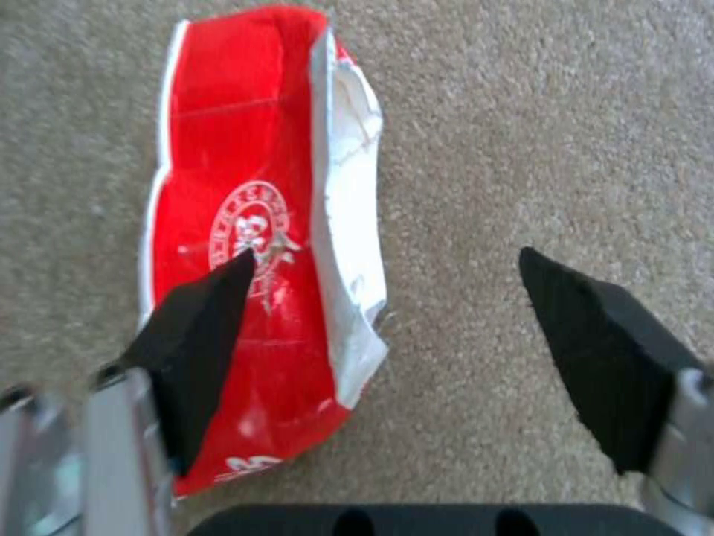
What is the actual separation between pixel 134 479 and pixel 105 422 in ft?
0.04

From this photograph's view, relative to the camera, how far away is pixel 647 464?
0.254 ft

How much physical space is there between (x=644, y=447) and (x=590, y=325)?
0.02m

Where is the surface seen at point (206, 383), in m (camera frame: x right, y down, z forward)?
(-0.038, 0.022, 0.092)

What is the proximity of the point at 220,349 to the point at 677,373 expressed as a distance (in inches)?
4.19

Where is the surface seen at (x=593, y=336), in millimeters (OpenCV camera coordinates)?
(60, 13, 91)

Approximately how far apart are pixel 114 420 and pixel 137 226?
153 mm

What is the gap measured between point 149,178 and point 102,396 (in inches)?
6.13

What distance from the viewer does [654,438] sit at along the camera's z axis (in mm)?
76

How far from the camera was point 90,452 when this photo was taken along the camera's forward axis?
0.211ft

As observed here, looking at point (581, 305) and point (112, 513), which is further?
point (581, 305)

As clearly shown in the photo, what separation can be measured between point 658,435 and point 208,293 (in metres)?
0.11

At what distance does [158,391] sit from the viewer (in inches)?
2.96

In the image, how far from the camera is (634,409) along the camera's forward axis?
0.08m

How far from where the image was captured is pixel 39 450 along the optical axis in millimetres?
68

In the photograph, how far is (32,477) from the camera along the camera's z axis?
0.214 feet

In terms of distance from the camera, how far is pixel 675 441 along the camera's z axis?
6.9 centimetres

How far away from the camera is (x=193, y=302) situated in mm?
94

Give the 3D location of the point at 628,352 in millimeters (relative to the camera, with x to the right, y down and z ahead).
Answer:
(61, 14, 81)
